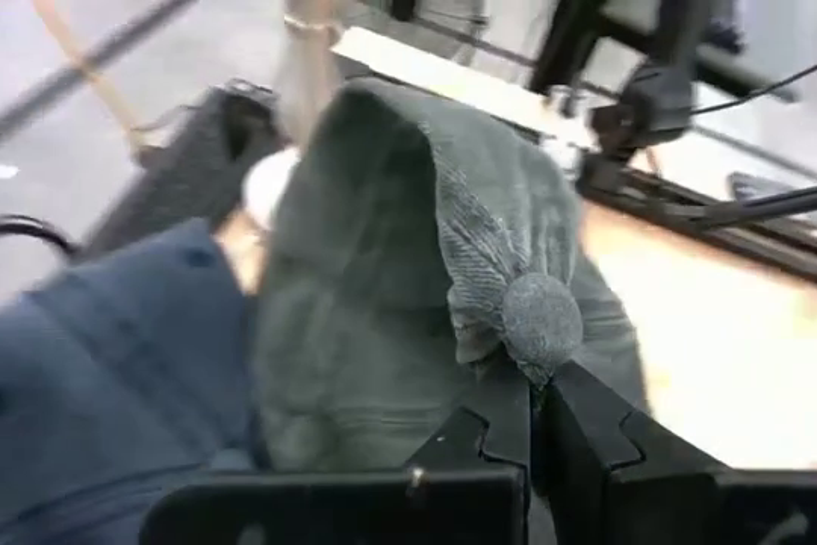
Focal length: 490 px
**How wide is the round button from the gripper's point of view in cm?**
~1.5 cm.

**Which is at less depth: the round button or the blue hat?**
The round button.

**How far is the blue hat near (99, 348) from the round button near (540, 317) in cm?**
~14.1 cm.

